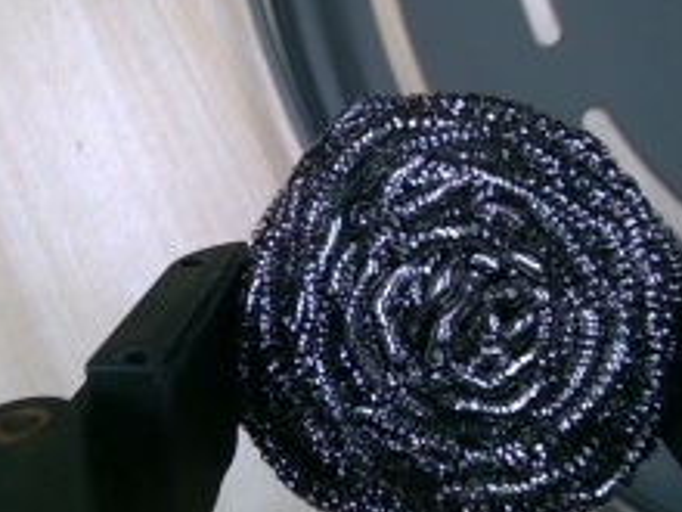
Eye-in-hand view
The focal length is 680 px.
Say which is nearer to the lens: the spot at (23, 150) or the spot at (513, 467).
the spot at (513, 467)
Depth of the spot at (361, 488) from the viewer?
3.2 in
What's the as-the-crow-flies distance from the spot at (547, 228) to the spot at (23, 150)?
6.8 in
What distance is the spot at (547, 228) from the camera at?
3.0 in
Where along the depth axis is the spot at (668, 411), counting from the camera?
3.2 in
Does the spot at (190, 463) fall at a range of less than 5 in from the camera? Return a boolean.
true
